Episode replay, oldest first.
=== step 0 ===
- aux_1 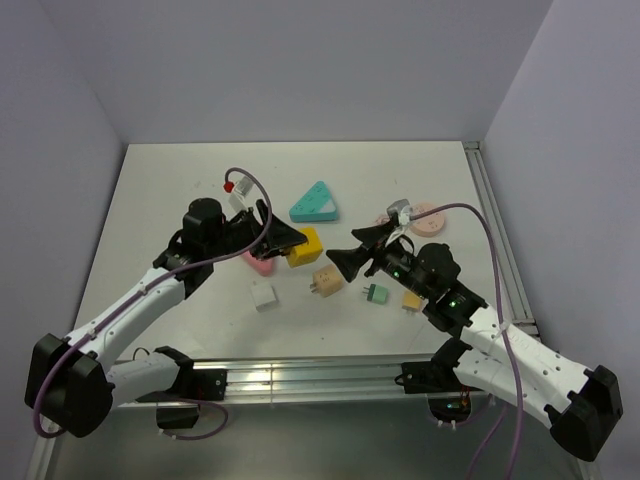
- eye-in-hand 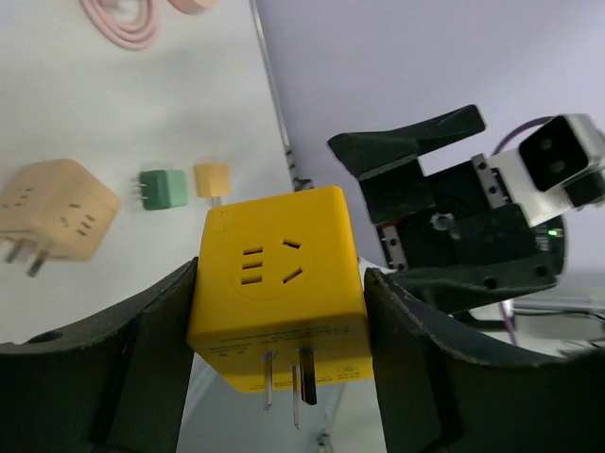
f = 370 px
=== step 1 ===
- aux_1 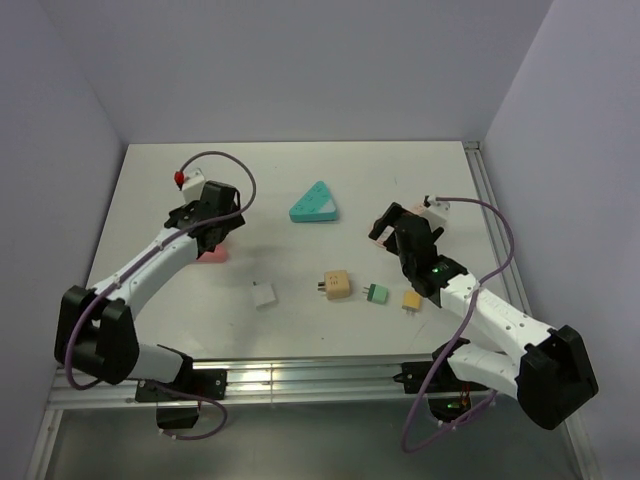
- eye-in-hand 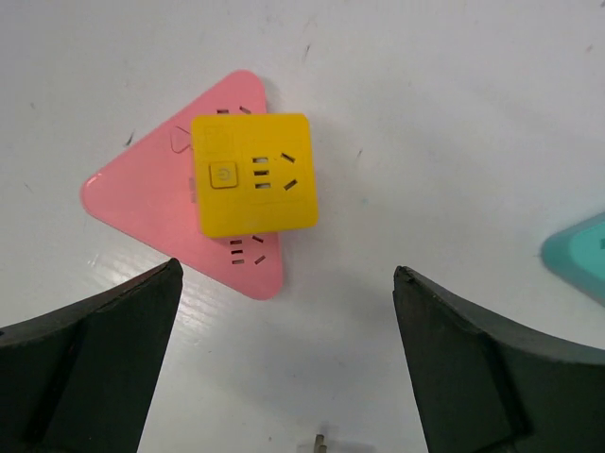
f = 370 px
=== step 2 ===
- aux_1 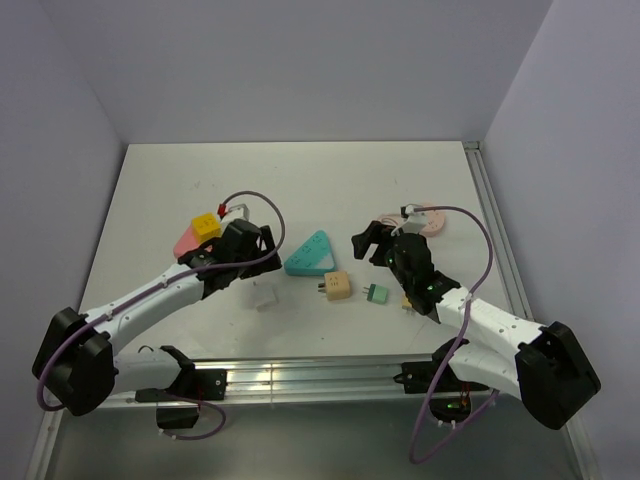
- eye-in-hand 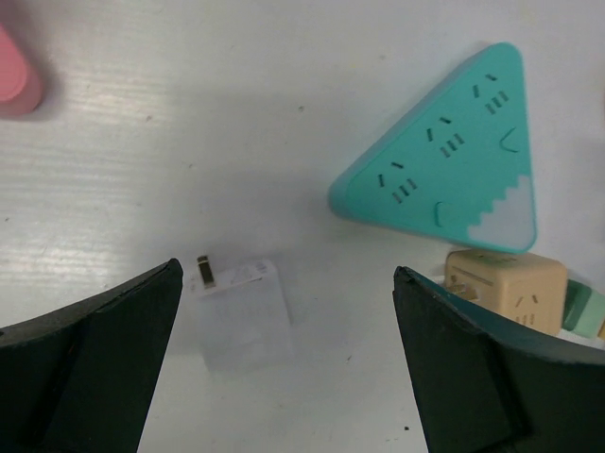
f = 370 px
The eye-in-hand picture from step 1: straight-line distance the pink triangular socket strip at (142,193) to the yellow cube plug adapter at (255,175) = 8.2 cm.
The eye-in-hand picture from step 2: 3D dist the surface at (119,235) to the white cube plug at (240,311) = 8.1 cm.
